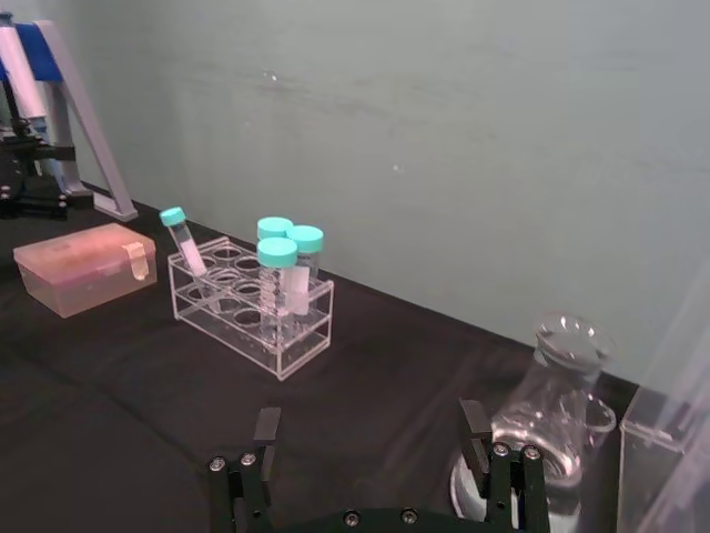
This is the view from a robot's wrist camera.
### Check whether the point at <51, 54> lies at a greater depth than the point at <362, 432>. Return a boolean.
true

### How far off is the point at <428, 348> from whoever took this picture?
18.4 in

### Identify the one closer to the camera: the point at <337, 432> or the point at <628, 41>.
the point at <337, 432>

